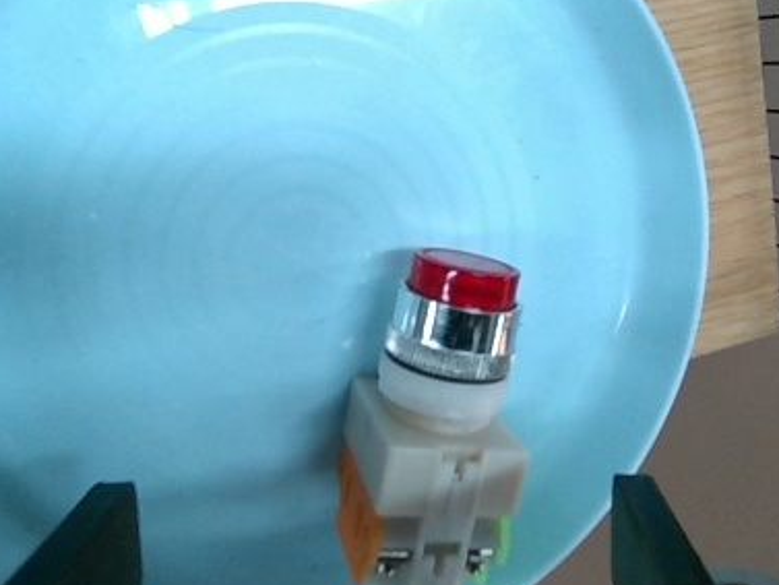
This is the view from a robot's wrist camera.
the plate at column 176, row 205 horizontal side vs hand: Left.
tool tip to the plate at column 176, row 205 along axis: 0.011 m.
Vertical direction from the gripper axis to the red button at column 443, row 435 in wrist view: Up.
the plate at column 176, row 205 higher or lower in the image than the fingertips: Higher.
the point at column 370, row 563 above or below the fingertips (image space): Below.
